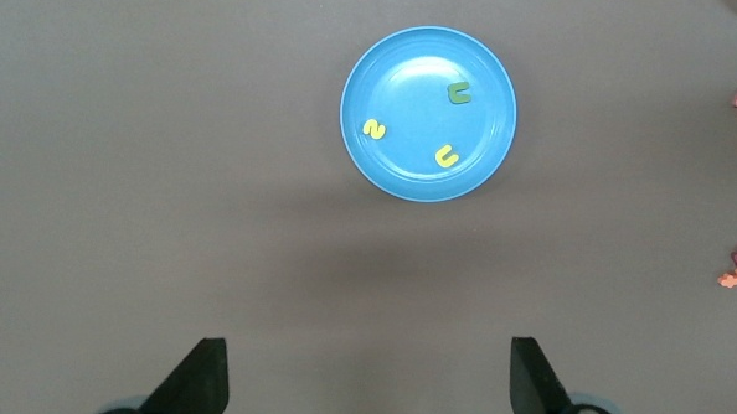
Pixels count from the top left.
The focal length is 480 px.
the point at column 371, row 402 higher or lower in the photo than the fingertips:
Lower.
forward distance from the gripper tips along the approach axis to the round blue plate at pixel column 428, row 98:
0.401 metres.
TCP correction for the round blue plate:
Right 0.041 metres, up 0.106 metres.
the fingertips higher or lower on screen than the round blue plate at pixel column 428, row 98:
Lower.
